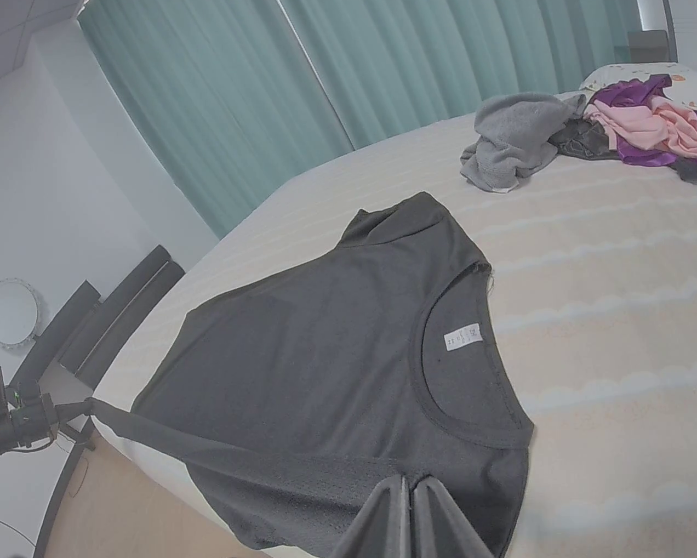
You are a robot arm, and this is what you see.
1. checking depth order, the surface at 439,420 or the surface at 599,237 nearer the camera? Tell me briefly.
The nearer one is the surface at 439,420.
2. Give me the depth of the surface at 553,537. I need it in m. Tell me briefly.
Depth: 0.084 metres.
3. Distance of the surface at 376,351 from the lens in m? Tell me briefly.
Approximately 0.259 metres.
